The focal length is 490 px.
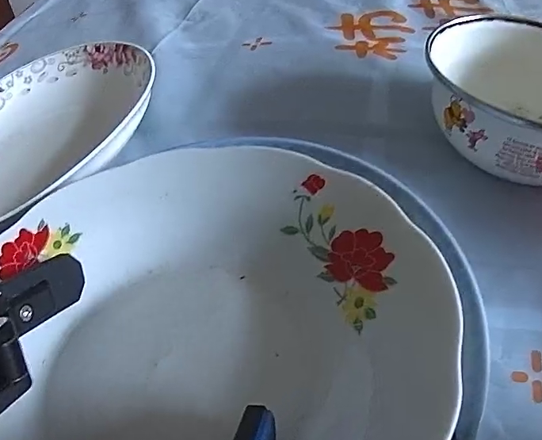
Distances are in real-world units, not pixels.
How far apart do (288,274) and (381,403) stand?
6.3cm

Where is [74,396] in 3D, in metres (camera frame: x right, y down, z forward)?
(-0.072, 0.060, 0.157)

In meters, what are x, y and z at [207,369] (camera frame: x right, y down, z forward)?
(-0.022, 0.049, 0.158)

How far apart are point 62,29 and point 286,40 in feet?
0.86

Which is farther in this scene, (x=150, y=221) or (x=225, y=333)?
(x=150, y=221)

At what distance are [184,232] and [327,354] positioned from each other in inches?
3.02

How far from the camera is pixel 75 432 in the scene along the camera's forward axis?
14.8cm

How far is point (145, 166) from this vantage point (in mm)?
193

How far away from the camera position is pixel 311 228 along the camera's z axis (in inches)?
6.55

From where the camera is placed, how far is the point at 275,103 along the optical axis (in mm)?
275

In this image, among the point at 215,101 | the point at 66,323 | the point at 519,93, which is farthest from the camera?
the point at 215,101

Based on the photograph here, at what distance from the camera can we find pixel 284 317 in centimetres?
16.1

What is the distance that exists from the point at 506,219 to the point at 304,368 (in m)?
0.12

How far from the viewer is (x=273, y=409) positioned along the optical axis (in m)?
0.14

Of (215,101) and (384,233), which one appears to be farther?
(215,101)

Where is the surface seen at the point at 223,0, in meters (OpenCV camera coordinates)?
(-0.047, -0.198, 0.407)

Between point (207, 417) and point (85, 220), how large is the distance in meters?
0.09

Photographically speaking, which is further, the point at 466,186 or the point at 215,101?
the point at 215,101

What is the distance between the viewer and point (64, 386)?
15.9 centimetres

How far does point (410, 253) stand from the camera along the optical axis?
0.14 metres

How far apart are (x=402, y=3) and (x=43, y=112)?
11.11 inches

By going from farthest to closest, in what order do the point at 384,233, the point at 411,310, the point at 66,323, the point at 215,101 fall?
the point at 215,101 → the point at 66,323 → the point at 384,233 → the point at 411,310

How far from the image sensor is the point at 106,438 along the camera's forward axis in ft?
0.48
